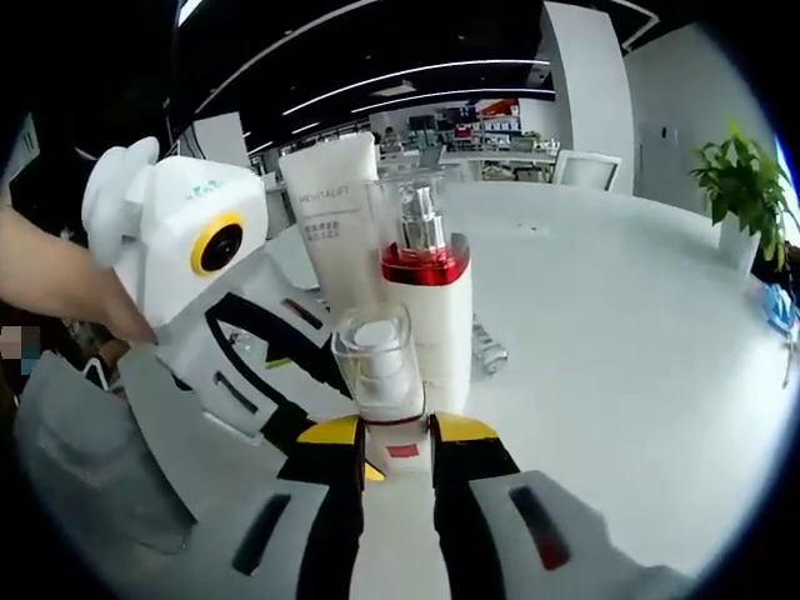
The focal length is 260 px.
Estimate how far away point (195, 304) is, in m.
0.094
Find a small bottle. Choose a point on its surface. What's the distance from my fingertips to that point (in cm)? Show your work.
Where the fingertips would meet: at (419, 407), depth: about 12.8 cm
Small bottle: at (373, 346), depth: about 8.3 cm
Ahead = object depth - fingertip depth = 8.3 - 12.8 = -4.5 cm
Right of the fingertips: about -1.9 cm
Down from the fingertips: about -4.0 cm
Total distance = sqrt(ahead^2 + right^2 + down^2) = sqrt((-4.5)^2 + (-1.9)^2 + (-4.0)^2) = 6.3 cm
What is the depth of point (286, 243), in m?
0.636
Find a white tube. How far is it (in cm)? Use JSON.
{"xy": [326, 175], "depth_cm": 12.1}
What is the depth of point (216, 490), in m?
0.133
